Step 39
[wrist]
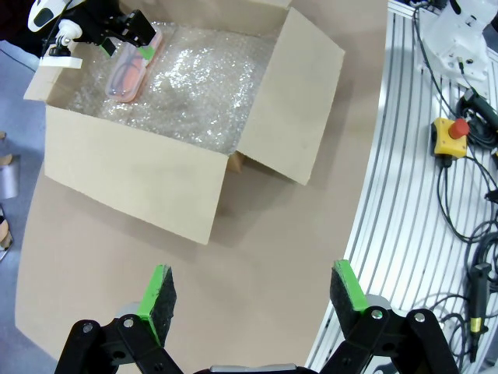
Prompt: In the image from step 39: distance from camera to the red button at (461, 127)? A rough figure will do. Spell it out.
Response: forty-five centimetres

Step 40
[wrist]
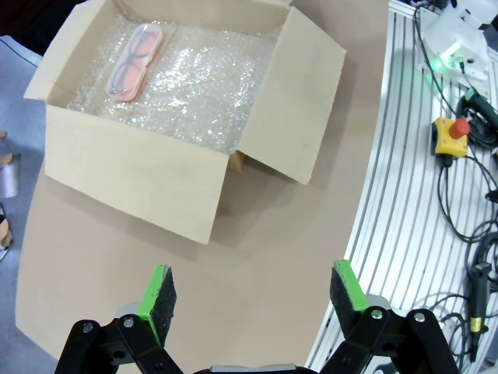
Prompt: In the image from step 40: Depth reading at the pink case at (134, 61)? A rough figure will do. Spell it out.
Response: forty-five centimetres

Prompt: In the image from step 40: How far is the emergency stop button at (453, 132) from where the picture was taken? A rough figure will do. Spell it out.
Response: forty-eight centimetres

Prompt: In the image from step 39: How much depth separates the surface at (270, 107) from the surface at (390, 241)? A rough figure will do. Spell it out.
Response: nineteen centimetres

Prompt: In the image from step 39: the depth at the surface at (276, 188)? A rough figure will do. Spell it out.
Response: forty-two centimetres

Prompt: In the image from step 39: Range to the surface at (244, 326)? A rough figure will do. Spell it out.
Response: forty centimetres

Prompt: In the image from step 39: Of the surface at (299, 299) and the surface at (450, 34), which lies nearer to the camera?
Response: the surface at (299, 299)

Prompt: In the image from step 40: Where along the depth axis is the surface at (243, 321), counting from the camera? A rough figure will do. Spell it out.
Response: forty centimetres

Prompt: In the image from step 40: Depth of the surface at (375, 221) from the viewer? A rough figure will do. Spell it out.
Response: fifty-four centimetres

